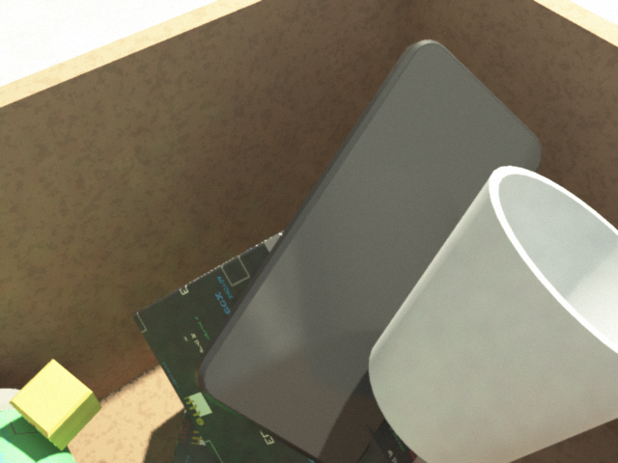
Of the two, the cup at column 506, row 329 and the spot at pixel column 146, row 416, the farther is the spot at pixel column 146, row 416.
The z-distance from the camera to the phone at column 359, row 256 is 243 mm.
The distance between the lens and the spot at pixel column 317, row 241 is 236 mm.
